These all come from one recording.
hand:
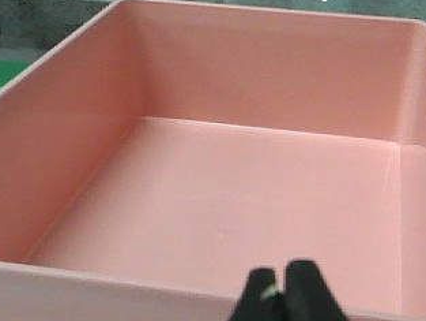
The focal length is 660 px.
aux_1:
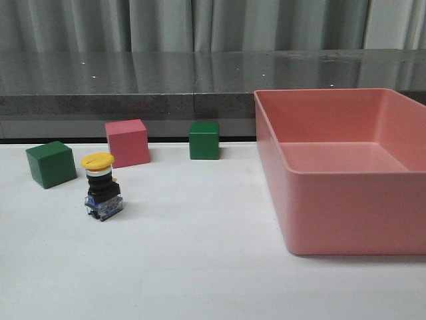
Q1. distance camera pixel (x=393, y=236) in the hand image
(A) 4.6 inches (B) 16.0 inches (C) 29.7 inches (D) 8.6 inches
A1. (B)

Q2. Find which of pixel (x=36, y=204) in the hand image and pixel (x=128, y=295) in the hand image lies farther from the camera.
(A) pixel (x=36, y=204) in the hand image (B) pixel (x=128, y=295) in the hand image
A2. (A)

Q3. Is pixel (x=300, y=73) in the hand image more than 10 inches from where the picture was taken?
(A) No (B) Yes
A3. (B)

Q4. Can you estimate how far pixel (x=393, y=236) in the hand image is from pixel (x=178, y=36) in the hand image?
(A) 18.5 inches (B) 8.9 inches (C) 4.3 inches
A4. (B)

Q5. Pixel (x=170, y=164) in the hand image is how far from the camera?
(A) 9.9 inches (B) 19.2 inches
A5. (B)

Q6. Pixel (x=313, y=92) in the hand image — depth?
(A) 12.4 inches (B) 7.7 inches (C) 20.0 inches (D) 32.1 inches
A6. (C)

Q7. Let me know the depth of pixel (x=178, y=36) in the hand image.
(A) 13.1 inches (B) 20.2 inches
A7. (B)

